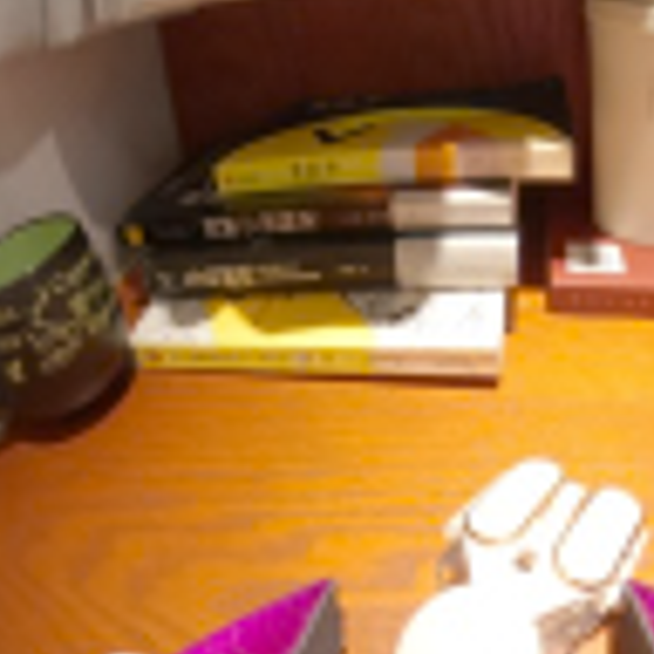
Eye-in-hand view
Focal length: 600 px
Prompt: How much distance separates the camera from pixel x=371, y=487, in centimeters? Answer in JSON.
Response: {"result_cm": 29.4}

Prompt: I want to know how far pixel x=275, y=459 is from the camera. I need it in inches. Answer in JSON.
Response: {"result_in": 12.6}

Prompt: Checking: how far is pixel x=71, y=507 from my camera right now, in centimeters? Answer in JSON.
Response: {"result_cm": 31.4}

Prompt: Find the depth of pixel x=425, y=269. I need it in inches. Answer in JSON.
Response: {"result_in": 15.0}

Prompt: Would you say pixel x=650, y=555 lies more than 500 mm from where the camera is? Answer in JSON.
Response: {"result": false}

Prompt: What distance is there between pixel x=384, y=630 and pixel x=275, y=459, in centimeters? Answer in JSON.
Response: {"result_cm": 11.7}

